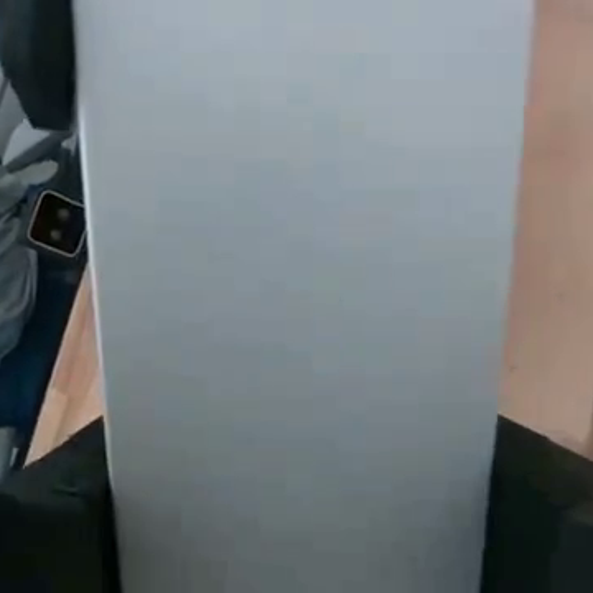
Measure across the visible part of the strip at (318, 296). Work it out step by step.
Real size ≈ 4.7 cm
Edge pixels: (96, 296), (506, 296)
Apparent size = 506 - 96 = 410 px
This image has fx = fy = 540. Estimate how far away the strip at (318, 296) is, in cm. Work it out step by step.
Depth = focal length * real size / apparent size = 540 * 4.7 / 410 = 6.2 cm
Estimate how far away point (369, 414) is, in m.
0.065
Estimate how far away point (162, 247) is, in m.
0.059
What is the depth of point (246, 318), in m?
0.061
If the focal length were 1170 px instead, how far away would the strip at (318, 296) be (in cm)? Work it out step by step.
Depth = focal length * real size / apparent size = 1170 * 4.7 / 410 = 13.4 cm
